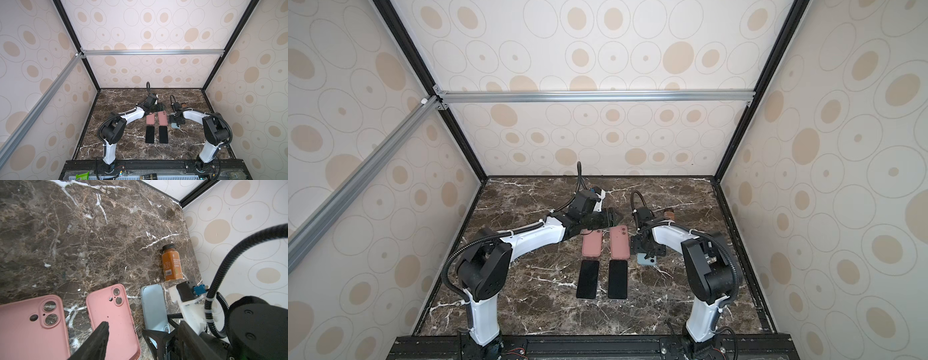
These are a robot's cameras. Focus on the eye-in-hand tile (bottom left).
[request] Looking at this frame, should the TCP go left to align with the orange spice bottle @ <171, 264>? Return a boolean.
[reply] false
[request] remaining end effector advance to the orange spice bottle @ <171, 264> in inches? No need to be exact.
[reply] The orange spice bottle @ <171, 264>: 8 inches.
